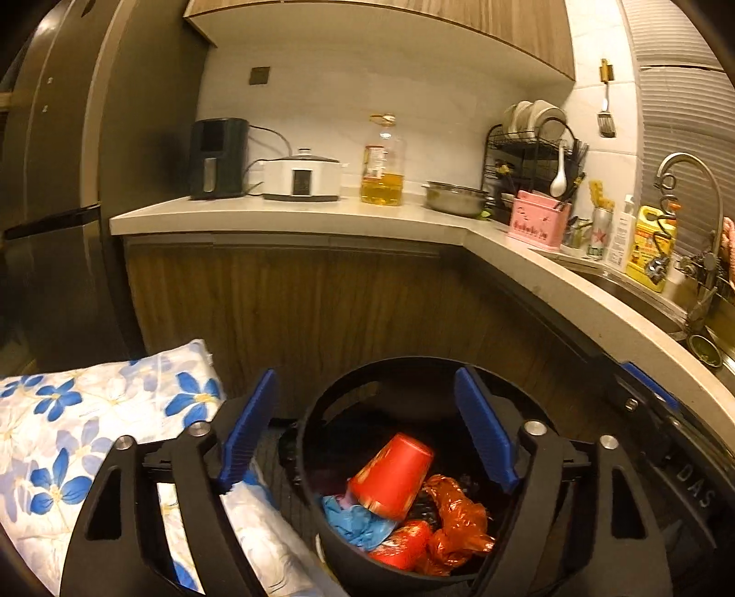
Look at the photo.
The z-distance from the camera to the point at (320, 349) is 79cm.
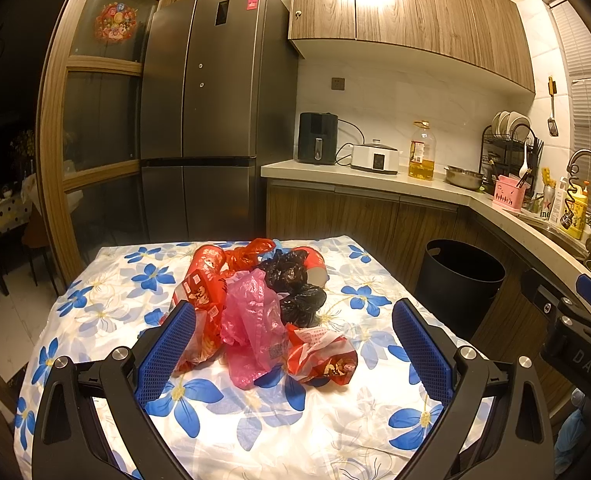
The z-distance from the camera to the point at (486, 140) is 112cm.
